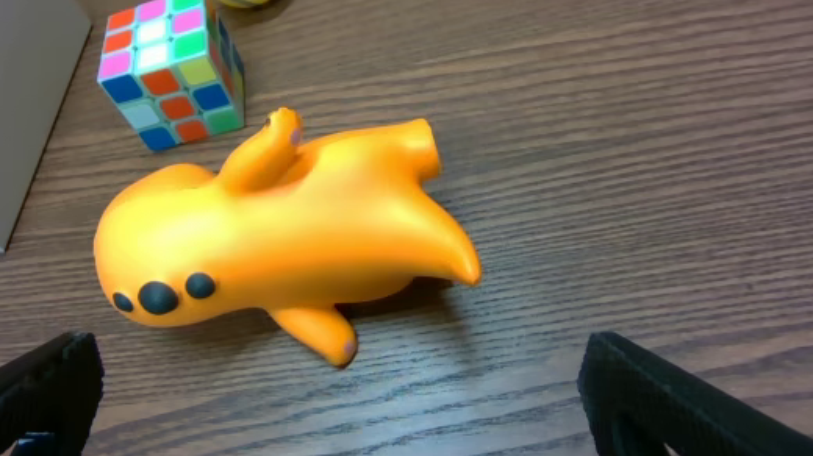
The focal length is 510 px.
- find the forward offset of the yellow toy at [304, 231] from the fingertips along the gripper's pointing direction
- The yellow toy at [304, 231] is 7.8cm ahead.
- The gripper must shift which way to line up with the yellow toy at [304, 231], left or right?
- Left for the yellow toy at [304, 231].
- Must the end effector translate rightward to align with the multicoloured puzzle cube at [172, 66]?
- no
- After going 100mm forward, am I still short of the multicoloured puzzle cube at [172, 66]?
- yes
